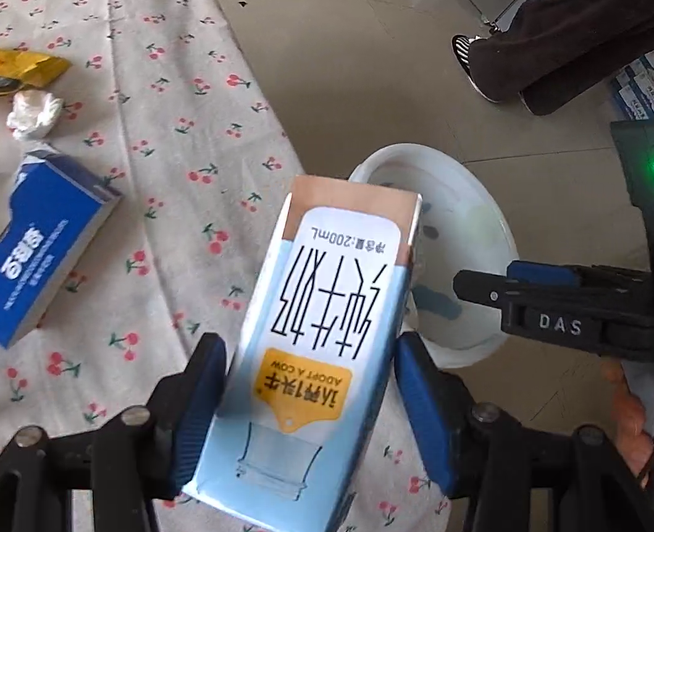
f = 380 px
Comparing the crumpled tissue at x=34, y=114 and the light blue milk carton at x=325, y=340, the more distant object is the crumpled tissue.
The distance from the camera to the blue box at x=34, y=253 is 139 mm.
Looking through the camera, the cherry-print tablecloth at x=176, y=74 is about 220 mm away.
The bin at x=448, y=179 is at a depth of 340 mm.
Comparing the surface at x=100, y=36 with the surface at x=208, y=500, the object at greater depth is the surface at x=100, y=36.
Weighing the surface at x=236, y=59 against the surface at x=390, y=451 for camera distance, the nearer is the surface at x=390, y=451.
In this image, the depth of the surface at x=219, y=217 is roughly 204 mm.
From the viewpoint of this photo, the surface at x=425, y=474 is 210 mm away.
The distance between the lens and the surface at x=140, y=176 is 190 mm.
